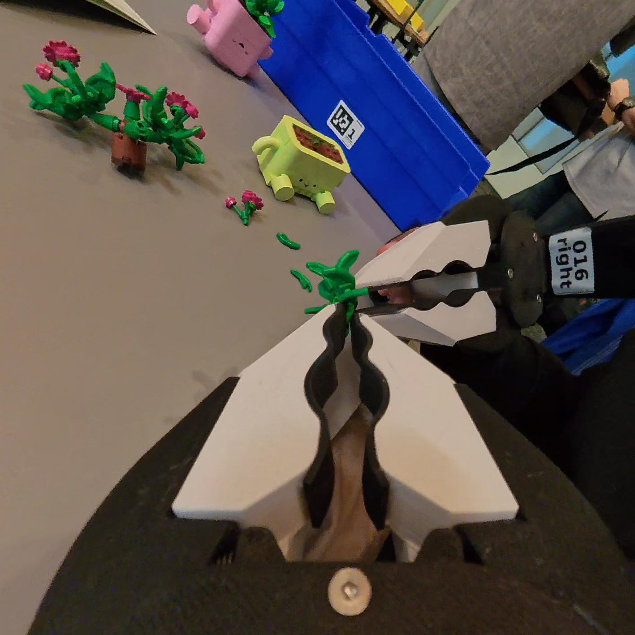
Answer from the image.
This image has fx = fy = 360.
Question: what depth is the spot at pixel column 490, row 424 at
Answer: ~77mm.

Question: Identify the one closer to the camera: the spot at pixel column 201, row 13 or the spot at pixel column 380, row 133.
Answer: The spot at pixel column 201, row 13.

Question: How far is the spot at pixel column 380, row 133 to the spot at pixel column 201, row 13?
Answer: ~189mm.

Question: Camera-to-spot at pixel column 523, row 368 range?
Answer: ~284mm.

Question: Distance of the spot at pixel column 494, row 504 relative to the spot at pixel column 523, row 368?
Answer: ~265mm.

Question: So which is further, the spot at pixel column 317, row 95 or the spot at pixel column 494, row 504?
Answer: The spot at pixel column 317, row 95.

